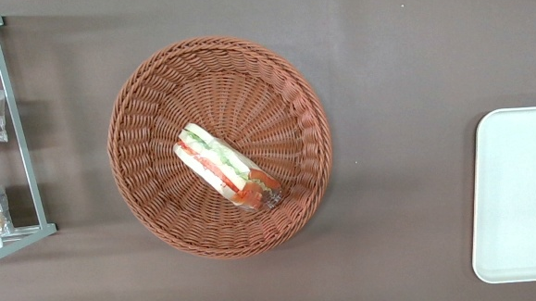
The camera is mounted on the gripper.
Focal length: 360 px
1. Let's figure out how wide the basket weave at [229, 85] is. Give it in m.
About 0.294 metres
